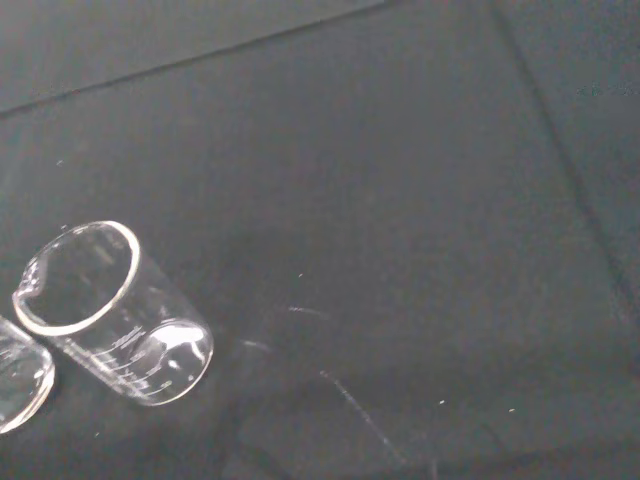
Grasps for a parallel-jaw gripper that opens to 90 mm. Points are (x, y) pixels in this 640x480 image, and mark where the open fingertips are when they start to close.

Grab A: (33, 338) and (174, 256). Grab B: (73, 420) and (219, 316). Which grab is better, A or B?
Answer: A

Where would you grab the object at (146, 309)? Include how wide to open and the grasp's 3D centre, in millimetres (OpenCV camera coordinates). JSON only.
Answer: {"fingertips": [[40, 365], [169, 246]], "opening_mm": 89, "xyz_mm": [-116, 33, 332]}

